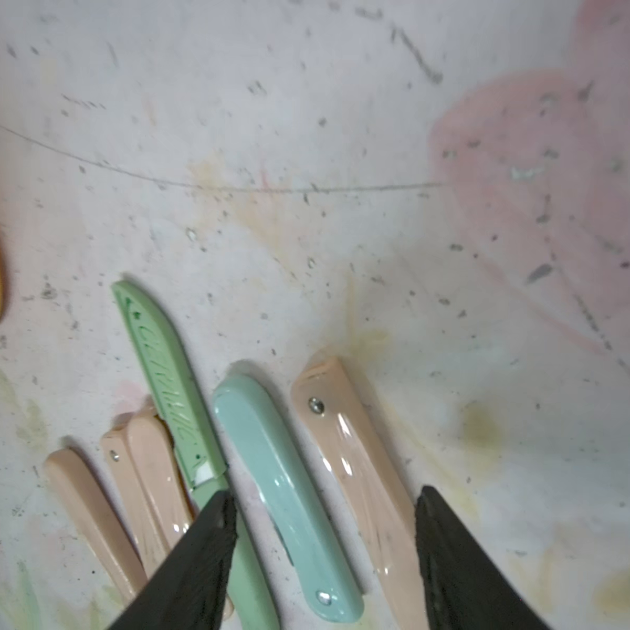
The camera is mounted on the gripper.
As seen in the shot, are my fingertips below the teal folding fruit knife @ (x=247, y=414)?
Yes.
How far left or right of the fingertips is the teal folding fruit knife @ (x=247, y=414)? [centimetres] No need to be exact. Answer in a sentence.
With respect to the gripper tips, the lateral displacement of the teal folding fruit knife @ (x=247, y=414) is 3 cm to the left.
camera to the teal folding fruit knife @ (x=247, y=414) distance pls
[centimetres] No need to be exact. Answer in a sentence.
The depth at the teal folding fruit knife @ (x=247, y=414) is 13 cm.
